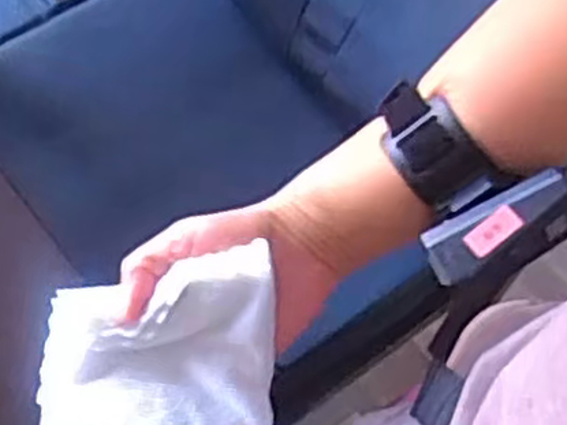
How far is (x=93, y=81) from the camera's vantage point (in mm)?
971

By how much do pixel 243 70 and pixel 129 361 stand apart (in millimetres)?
591

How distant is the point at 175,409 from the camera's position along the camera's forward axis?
1.473 ft

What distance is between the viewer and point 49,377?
44.3 cm

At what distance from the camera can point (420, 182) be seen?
1.434 ft

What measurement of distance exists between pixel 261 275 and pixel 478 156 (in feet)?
0.37

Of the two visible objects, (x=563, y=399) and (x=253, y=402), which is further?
(x=253, y=402)

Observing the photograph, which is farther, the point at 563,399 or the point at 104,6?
the point at 104,6

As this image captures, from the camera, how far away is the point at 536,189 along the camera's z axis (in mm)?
417

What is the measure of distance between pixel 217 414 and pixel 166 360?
1.51 inches

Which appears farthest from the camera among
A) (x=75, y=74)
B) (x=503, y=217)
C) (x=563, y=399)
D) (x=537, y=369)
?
(x=75, y=74)

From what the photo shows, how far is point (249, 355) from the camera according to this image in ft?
1.50

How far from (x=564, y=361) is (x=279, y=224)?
206 millimetres

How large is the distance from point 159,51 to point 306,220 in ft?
1.91

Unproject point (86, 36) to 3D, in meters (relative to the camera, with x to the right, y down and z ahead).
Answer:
(-0.211, -0.189, 0.977)

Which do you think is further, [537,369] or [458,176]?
[458,176]

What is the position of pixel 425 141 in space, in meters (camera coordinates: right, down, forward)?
(0.066, -0.033, 0.432)

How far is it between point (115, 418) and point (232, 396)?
60 mm

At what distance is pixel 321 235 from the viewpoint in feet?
1.50

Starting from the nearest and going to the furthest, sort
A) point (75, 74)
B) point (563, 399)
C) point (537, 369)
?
point (563, 399) < point (537, 369) < point (75, 74)

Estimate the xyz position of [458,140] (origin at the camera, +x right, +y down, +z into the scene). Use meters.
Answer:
(0.080, -0.033, 0.426)

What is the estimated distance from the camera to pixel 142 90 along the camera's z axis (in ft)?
3.21

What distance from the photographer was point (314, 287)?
0.47m
